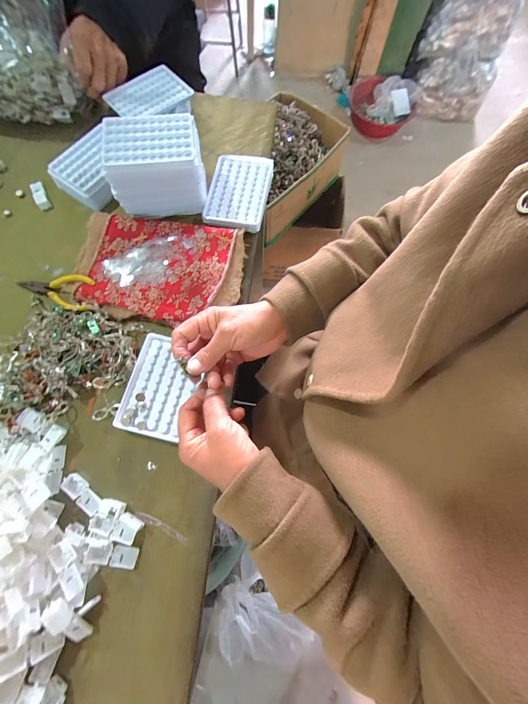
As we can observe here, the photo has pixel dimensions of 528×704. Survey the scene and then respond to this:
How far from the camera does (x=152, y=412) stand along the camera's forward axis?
13.76 inches

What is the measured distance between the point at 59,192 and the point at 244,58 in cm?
181.6

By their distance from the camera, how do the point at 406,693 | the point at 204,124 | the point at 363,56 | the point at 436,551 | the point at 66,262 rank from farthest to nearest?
the point at 363,56
the point at 204,124
the point at 66,262
the point at 406,693
the point at 436,551

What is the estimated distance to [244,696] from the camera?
82.3 centimetres

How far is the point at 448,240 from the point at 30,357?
1.539ft

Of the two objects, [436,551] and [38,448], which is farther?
[38,448]

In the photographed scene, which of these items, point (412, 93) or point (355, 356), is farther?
point (412, 93)

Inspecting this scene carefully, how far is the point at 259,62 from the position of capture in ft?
5.21

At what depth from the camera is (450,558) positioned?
14.0 centimetres

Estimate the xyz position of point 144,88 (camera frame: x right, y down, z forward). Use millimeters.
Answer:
(-207, -459, 471)

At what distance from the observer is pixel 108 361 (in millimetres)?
367

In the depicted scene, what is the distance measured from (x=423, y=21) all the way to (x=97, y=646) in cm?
212.2

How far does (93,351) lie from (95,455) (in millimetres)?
137

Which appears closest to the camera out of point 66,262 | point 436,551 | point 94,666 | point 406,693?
point 436,551

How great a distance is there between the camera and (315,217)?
109.7cm

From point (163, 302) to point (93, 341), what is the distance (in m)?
0.10

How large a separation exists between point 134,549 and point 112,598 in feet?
0.17

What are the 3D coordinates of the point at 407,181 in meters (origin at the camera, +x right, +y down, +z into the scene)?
(0.782, -0.926, 1.468)

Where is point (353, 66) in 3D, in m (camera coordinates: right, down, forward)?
(0.454, -1.445, 1.367)

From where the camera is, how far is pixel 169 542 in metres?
0.32

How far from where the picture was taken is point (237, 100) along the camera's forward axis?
1.736 feet

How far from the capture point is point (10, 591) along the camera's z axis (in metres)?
0.26

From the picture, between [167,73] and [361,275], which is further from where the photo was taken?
[167,73]
